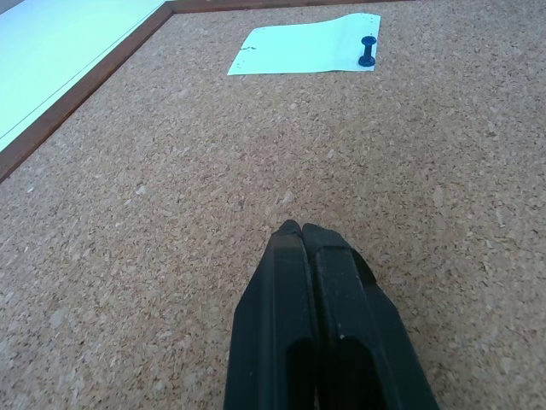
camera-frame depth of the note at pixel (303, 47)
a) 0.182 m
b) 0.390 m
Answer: a
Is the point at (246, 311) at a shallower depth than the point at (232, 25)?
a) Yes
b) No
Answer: a
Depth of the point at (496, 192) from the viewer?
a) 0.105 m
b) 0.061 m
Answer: a
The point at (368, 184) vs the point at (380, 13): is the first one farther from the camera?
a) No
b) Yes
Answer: a
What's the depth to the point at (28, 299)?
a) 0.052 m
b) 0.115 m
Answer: b
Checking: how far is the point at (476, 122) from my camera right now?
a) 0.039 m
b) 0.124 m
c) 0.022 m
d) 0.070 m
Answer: b
